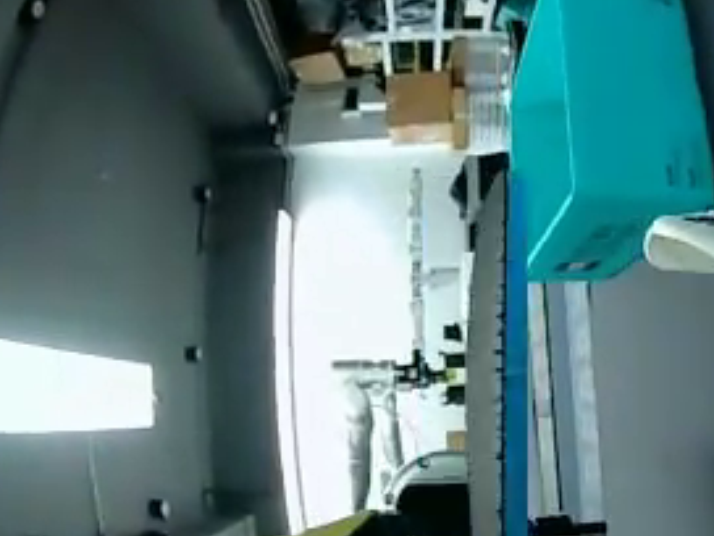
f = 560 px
[request] hey which is further back, the spot at pixel [171, 3] or the spot at pixel [153, 403]
Use a full sentence.
[reply] Between the spot at pixel [153, 403] and the spot at pixel [171, 3], the one that lies farther from the camera is the spot at pixel [171, 3].
[request] What's the distance from my viewpoint to the spot at pixel [555, 361]? Use a full sentence.
[reply] In camera coordinates, the spot at pixel [555, 361] has a depth of 123 cm.
[request] What's the 3D distance the spot at pixel [216, 153] to the spot at pixel [198, 463]? Use a full sentence.
[reply] A string stretched from the spot at pixel [216, 153] to the spot at pixel [198, 463] would measure 283 cm.
[request] What's nearer the camera in this picture, the spot at pixel [216, 153] or the spot at pixel [198, 463]? Use a full sentence.
[reply] Of the spot at pixel [216, 153] and the spot at pixel [198, 463], the lower depth value goes to the spot at pixel [198, 463].
